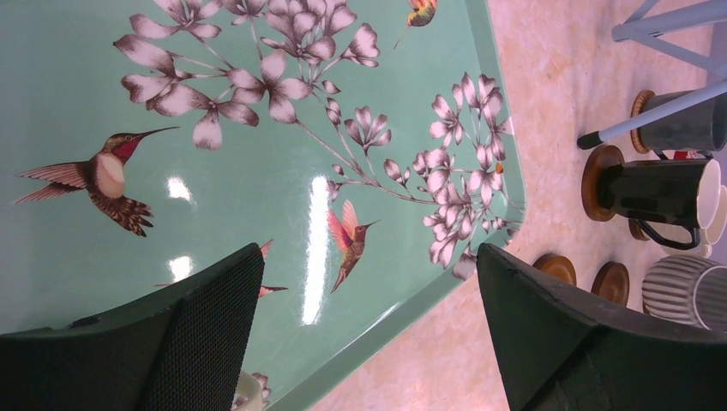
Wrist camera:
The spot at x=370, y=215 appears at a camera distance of 305 millimetres.
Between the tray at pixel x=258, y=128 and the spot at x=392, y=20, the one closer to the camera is the tray at pixel x=258, y=128.
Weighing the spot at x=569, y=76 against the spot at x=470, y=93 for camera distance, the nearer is the spot at x=470, y=93.
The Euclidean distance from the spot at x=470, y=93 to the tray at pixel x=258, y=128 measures 211 millimetres.
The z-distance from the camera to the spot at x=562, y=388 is 83 millimetres.
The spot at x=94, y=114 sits 197 millimetres from the camera.
